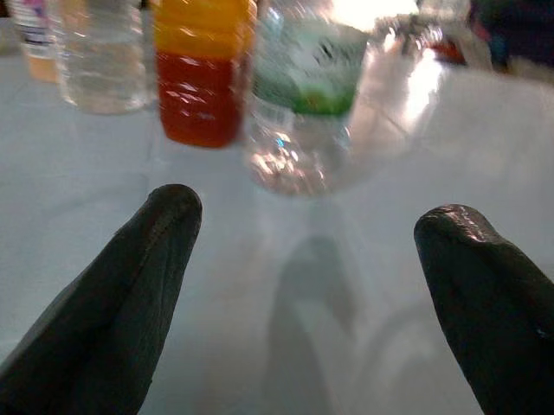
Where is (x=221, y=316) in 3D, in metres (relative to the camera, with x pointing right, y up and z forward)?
(-0.021, -0.042, 0.129)

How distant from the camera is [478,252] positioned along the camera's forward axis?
7.4cm

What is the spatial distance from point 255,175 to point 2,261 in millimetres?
124

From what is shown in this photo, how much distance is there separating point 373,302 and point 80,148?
0.617 feet

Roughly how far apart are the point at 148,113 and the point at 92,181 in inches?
3.49

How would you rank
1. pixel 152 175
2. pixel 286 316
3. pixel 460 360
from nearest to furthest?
1. pixel 460 360
2. pixel 286 316
3. pixel 152 175

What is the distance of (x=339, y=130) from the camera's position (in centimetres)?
19.6

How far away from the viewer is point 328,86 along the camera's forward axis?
17.2 centimetres

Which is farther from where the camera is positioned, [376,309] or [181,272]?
[376,309]

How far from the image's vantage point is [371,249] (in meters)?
0.171

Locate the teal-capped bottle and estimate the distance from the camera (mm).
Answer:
[308, 94], 173 mm

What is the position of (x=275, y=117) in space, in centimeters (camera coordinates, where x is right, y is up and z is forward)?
(-0.1, 4.5, 18.2)

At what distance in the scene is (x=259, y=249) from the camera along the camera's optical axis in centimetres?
16.2

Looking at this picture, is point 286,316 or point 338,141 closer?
point 286,316

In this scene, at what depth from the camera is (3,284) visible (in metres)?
0.130

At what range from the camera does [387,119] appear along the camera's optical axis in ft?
1.055

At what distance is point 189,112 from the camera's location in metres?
0.223

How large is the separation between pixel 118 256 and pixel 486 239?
0.076 meters
